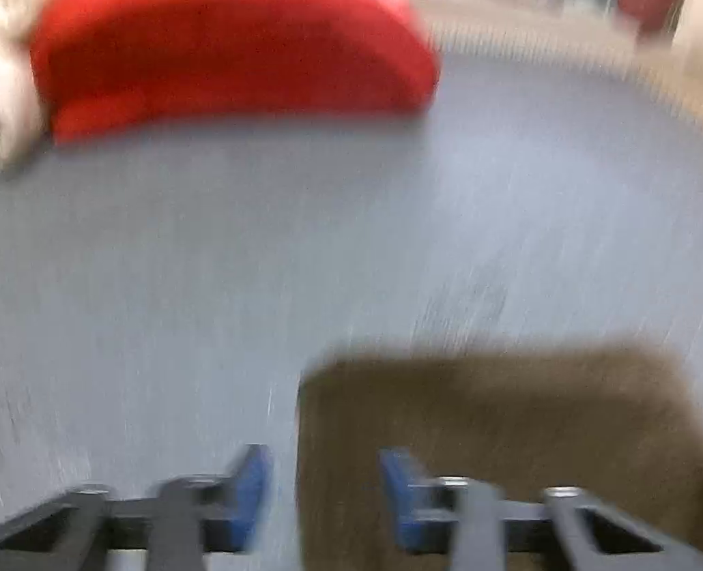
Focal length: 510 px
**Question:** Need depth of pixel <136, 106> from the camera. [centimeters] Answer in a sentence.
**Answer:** The distance from the camera to pixel <136, 106> comes out to 66cm.

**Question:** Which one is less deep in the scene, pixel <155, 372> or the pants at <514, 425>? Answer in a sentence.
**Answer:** In the comparison between pixel <155, 372> and the pants at <514, 425>, the closer to the camera is the pants at <514, 425>.

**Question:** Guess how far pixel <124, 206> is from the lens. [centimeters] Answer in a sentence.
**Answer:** From where the picture was taken, pixel <124, 206> is about 54cm away.

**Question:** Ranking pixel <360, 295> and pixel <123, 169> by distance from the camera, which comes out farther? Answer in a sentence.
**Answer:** Of pixel <360, 295> and pixel <123, 169>, the one with the larger depth is pixel <123, 169>.

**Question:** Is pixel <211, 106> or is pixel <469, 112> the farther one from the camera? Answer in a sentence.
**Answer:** Of pixel <211, 106> and pixel <469, 112>, the one with the larger depth is pixel <469, 112>.

